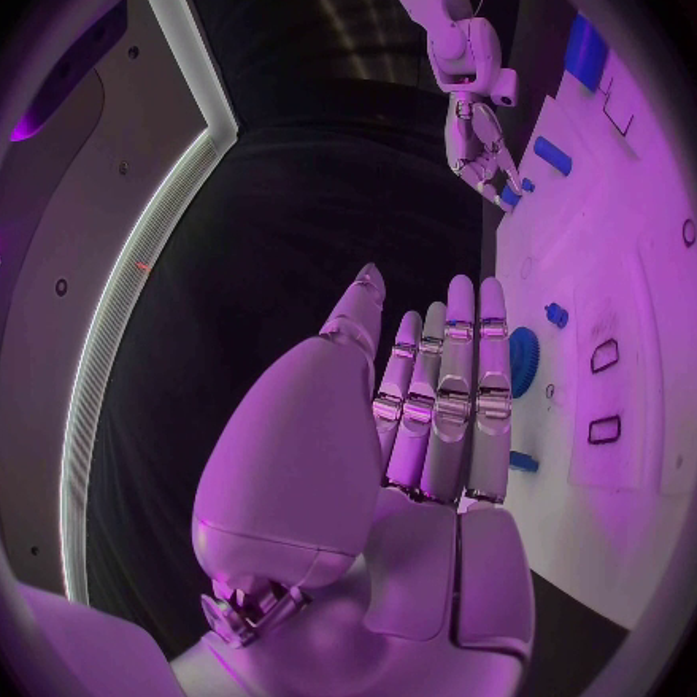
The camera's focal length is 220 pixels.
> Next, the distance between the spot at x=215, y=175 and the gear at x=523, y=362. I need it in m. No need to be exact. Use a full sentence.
In the real scene, the spot at x=215, y=175 and the gear at x=523, y=362 are separated by 1.71 m, point to point.
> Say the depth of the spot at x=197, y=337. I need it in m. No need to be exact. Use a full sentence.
From where the picture was taken, the spot at x=197, y=337 is about 0.79 m away.
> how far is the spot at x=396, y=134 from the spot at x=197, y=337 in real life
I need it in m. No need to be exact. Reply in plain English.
Straight-line distance, the spot at x=197, y=337 to the spot at x=396, y=134: 1.31 m.
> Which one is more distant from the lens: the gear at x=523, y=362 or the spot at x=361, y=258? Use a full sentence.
Ranking the gear at x=523, y=362 and the spot at x=361, y=258 by depth, the farther comes out as the spot at x=361, y=258.
